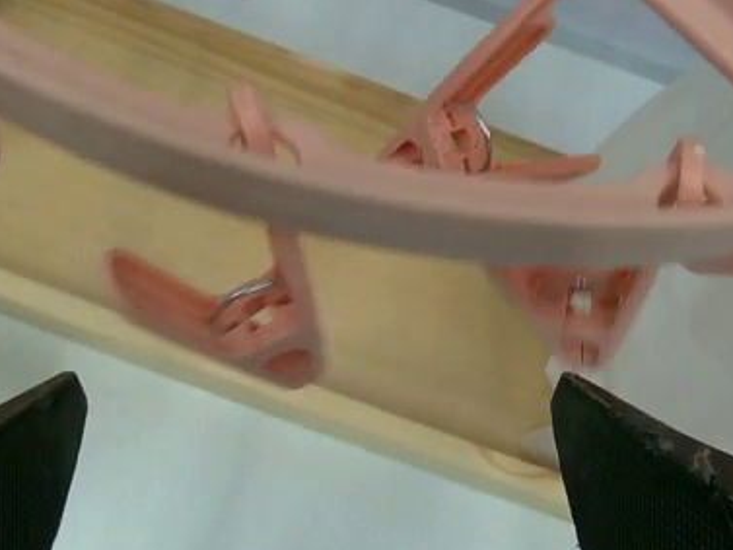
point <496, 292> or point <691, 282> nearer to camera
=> point <691, 282>
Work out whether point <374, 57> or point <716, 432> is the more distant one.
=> point <374, 57>
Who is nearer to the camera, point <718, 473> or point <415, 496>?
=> point <718, 473>
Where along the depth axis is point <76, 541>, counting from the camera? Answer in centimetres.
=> 44.8 centimetres
